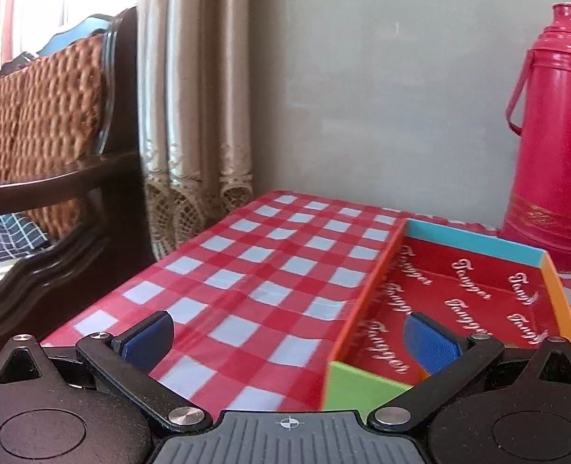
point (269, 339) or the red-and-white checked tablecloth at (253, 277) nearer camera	point (269, 339)
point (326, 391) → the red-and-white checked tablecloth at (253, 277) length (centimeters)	19
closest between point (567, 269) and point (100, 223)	point (567, 269)
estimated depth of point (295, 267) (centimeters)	38
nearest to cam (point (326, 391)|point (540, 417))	point (540, 417)
